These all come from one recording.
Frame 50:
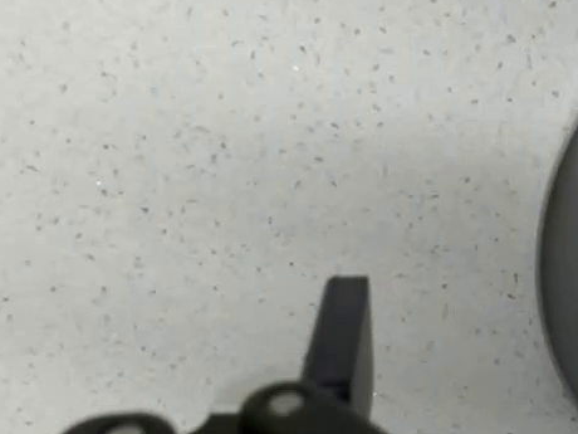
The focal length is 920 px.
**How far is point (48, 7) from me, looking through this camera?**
roughly 36.1 cm

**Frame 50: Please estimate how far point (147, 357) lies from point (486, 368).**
roughly 14.5 cm

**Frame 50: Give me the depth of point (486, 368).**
roughly 38.6 cm

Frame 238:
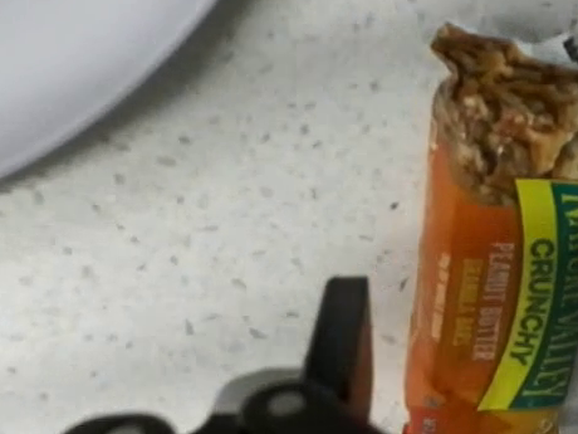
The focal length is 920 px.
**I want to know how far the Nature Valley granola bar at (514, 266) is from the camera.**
roughly 20.0 cm

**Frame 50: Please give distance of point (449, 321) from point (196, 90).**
roughly 13.8 cm

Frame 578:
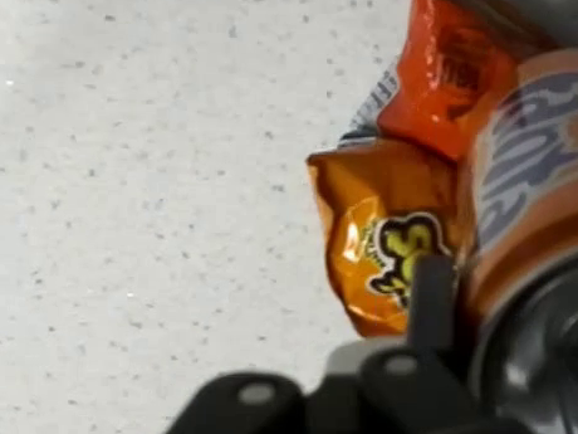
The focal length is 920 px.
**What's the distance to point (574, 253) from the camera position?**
roughly 13.5 cm

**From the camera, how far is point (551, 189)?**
roughly 15.2 cm

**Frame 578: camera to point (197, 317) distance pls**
roughly 34.8 cm

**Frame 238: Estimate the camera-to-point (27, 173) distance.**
roughly 21.8 cm

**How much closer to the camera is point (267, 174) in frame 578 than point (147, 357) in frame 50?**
9.5 cm

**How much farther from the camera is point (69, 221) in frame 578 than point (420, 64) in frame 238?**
12.9 cm

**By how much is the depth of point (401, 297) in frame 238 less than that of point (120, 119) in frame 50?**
13.8 cm

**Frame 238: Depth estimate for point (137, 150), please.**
roughly 21.4 cm

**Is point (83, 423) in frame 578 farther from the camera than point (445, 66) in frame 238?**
yep

